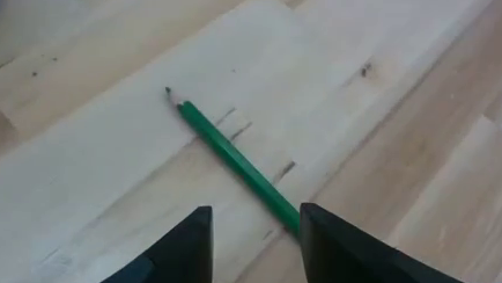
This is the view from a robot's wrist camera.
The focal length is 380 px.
Right now, the green pencil located at x=274, y=200 is five centimetres from the gripper tips.
